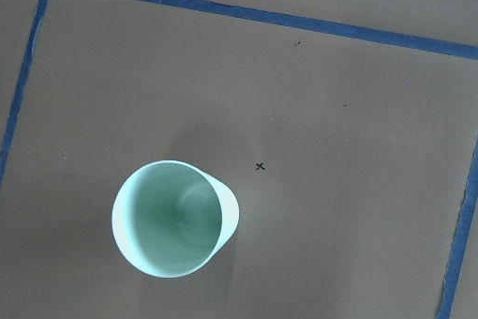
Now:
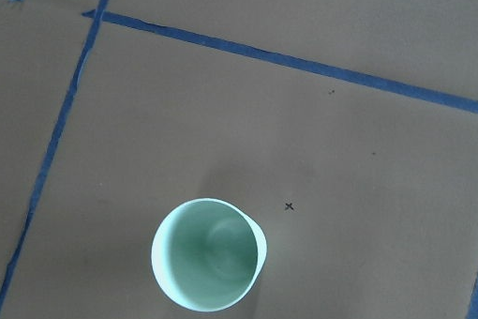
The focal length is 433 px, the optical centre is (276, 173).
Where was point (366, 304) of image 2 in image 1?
[345, 261]
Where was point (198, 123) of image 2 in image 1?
[160, 86]
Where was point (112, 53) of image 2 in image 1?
[66, 19]
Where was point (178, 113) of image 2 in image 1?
[139, 78]
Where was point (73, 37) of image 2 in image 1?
[23, 4]
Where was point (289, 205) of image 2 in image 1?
[259, 166]
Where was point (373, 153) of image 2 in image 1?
[344, 105]
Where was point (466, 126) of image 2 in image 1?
[439, 69]
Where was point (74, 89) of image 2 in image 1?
[29, 60]
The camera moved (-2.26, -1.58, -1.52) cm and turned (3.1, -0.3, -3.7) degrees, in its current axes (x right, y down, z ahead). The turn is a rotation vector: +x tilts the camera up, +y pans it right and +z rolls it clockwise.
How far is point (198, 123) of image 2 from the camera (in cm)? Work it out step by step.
In image 1: (160, 86)
Lens distortion: small
Corrected for the turn = (160, 86) rotated by (-3.1, 0.3, 3.7) degrees = (169, 103)
Parallax in x = 169 - 198 = -29 px
Pixels from centre = 169 - 276 = -107 px
Depth = (focal length × move right - pixels from centre × move ahead) / parallax = (433 × (-2.26) - (-107) × (-1.52)) / (-29) = (-978.58 - 162.64) / (-29) = -1141.22 / (-29) = 39.4 cm
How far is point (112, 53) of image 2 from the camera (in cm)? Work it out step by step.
In image 1: (66, 19)
Lens distortion: small
Corrected for the turn = (66, 19) rotated by (-3.1, 0.3, 3.7) degrees = (82, 32)
Parallax in x = 82 - 112 = -30 px
Pixels from centre = 82 - 276 = -194 px
Depth = (focal length × move right - pixels from centre × move ahead) / parallax = (433 × (-2.26) - (-194) × (-1.52)) / (-30) = (-978.58 - 294.88) / (-30) = -1273.46 / (-30) = 42.4 cm
